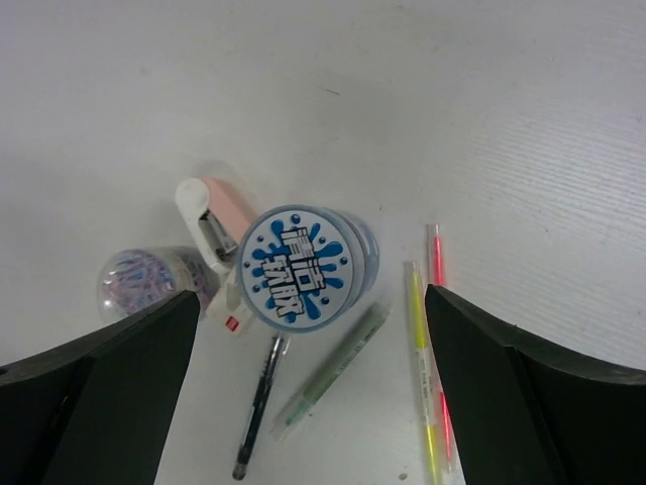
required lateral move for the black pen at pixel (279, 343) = left
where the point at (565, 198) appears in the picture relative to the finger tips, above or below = above
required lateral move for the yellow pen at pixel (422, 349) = right
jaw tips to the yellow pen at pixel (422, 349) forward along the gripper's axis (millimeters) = 26
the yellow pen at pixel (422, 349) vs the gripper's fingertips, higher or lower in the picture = lower
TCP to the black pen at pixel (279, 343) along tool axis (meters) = 0.04
